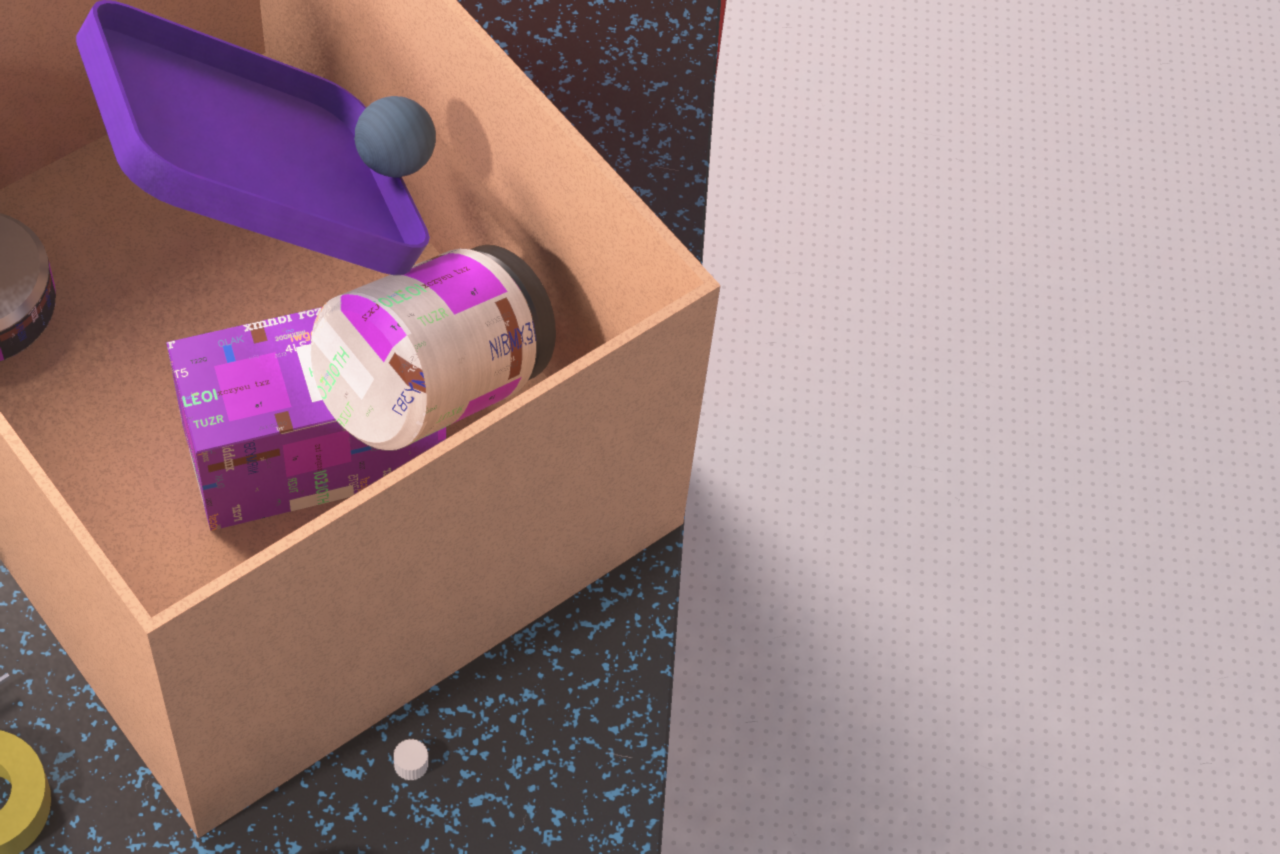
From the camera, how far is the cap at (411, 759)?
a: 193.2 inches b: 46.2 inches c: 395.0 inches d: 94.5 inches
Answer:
b
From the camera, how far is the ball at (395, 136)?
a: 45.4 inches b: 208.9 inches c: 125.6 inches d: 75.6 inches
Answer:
a
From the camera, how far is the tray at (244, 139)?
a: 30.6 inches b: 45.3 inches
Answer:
b
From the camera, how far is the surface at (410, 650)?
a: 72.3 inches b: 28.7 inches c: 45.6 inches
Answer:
c
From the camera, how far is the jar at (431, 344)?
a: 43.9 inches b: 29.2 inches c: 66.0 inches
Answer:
a
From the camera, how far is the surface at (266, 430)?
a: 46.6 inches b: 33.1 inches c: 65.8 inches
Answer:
a
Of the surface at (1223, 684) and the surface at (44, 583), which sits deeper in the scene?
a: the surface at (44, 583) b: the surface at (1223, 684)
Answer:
b
